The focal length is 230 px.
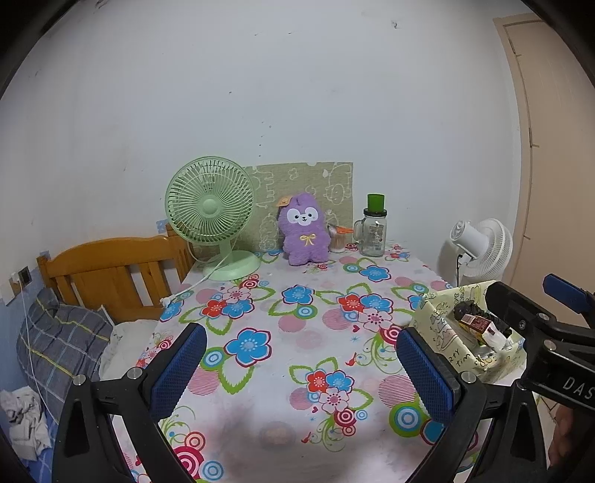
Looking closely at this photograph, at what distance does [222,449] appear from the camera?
198mm

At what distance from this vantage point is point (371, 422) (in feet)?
0.751

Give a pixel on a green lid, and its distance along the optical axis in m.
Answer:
(375, 202), 0.627 m

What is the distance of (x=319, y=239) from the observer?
655 millimetres

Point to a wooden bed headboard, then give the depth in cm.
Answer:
(112, 271), 67.4 cm

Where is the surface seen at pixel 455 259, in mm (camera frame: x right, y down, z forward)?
(757, 0, 929)

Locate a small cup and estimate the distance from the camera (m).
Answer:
[337, 240], 0.711 m

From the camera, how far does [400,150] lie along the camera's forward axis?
27.64 inches

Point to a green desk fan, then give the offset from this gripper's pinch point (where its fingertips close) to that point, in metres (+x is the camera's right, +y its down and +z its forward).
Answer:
(214, 219), offset (-0.195, -0.126, 0.360)

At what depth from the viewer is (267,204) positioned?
72.4 cm

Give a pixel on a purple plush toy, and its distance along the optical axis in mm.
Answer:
(306, 231), 646 mm

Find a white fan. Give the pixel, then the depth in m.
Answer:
(480, 249), 0.689 m

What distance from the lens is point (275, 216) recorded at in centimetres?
74.1

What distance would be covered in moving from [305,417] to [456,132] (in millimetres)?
1083

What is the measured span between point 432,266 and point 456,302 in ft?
2.252

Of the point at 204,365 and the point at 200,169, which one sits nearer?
the point at 204,365

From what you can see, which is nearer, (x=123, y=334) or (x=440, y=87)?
(x=123, y=334)

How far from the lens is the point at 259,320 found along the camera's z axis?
1.447 ft

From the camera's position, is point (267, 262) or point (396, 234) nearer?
point (267, 262)

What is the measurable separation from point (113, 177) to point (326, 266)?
2.661 feet

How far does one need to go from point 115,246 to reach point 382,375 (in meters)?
0.900

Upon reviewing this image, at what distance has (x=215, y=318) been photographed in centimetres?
44.4

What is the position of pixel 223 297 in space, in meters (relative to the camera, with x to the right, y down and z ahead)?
(-0.183, 0.089, 0.521)
